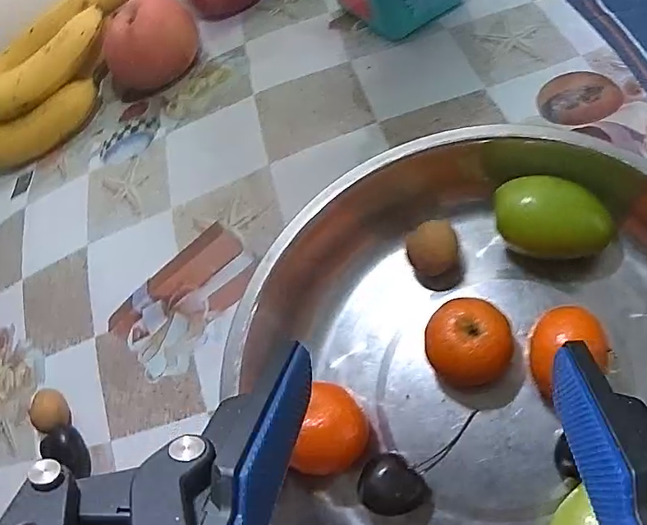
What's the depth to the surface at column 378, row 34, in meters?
Somewhere near 0.31 meters.
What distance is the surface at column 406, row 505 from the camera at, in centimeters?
That's 18 centimeters.
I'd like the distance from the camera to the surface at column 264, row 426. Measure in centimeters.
Somewhere near 9 centimeters.
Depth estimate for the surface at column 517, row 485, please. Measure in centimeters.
About 19 centimeters from the camera.
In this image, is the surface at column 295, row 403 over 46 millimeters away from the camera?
yes
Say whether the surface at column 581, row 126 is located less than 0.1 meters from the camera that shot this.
no
